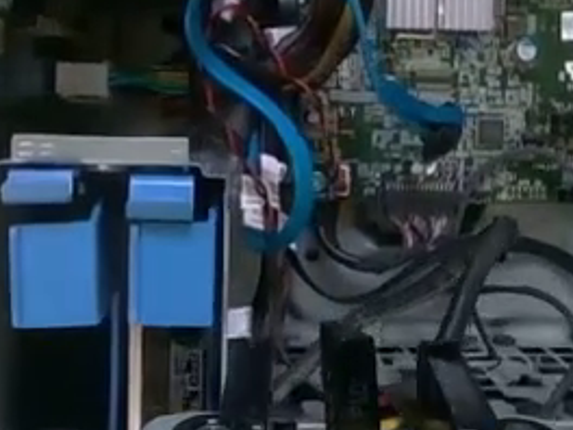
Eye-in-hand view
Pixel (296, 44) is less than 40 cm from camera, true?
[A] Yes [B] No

A

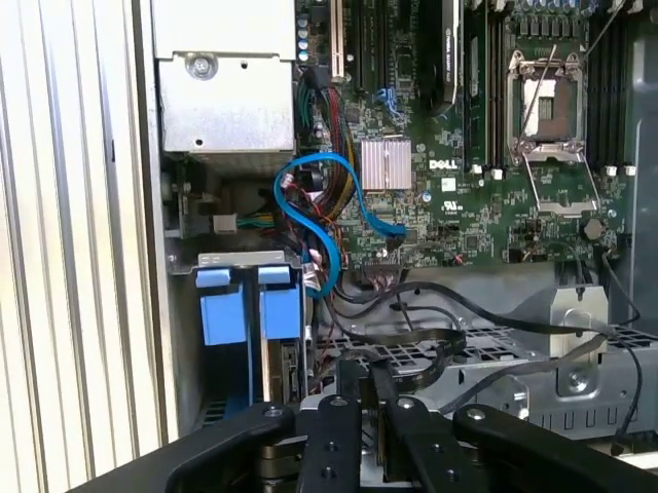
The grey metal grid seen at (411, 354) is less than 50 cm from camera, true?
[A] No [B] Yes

B

